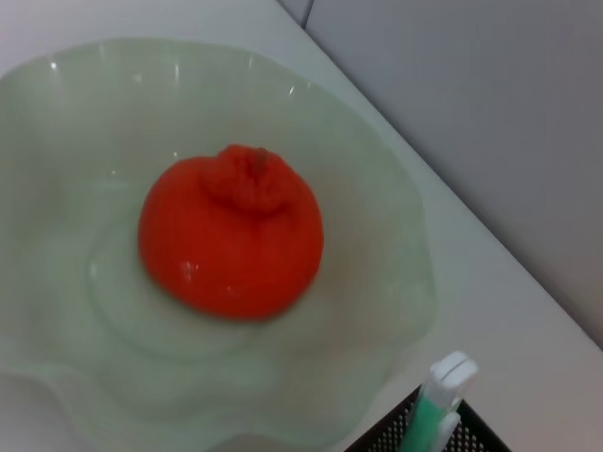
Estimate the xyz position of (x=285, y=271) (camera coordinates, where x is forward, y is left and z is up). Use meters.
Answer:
(0.330, 0.007, -0.021)

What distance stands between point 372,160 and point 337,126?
27 millimetres

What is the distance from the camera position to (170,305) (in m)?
0.347

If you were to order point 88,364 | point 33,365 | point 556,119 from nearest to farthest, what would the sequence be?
point 33,365 → point 88,364 → point 556,119

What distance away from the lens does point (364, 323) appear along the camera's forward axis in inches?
13.51

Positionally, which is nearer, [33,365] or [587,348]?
[33,365]

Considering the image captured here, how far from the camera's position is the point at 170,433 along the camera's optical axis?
0.280 m

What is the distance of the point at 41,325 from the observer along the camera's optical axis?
0.326 meters

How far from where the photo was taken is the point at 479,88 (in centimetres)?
40.4

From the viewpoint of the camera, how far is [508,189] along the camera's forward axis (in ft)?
1.361

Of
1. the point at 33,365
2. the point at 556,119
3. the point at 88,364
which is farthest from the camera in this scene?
the point at 556,119

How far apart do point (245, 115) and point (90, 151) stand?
0.081 meters

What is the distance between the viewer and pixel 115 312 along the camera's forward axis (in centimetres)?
33.9

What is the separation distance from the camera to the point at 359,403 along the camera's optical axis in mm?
303

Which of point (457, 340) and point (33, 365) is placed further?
point (457, 340)

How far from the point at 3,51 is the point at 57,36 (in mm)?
33

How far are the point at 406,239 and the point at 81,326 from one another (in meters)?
0.156

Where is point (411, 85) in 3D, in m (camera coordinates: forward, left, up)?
(0.444, -0.067, 0.085)

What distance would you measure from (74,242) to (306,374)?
0.417 feet

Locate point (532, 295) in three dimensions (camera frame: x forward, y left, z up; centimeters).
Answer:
(41.4, -13.1, -4.0)

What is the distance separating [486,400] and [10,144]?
0.837 ft

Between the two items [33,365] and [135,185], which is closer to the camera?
[33,365]

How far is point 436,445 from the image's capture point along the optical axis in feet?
0.746
